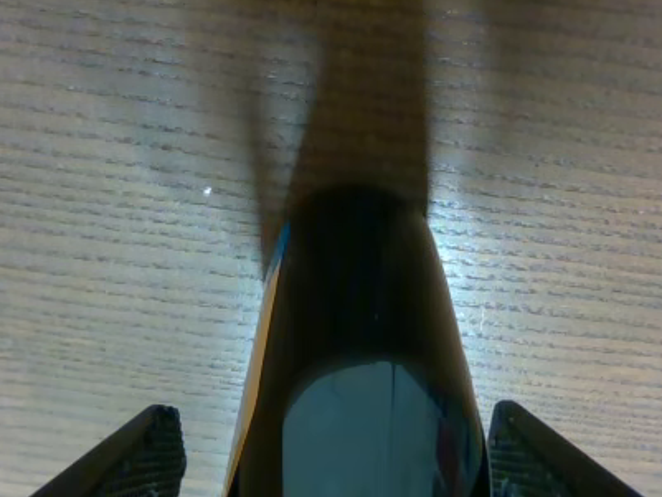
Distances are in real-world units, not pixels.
Euclidean the point at 170,331–the point at 576,428:
4.5 inches
estimated depth of the point at 63,436:
6.3 inches
measured distance the point at 78,240 to the point at 491,205:
3.6 inches
which nearer the point at 50,476 vs the point at 170,331:
the point at 170,331
